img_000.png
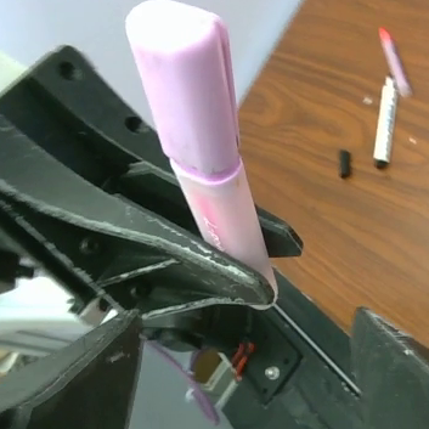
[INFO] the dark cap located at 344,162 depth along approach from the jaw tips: 33.8 centimetres.
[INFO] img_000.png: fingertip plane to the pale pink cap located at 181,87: 1.8 centimetres.
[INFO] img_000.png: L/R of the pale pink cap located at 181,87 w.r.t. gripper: Left.
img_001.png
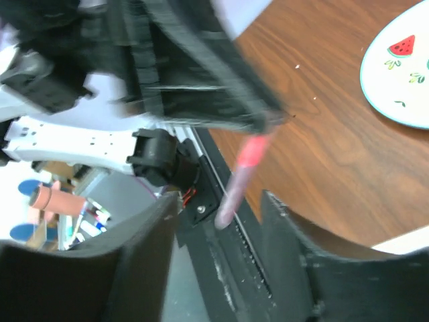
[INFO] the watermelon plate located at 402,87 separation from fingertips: 34.0 centimetres.
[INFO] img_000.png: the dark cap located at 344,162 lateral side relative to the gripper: Right.
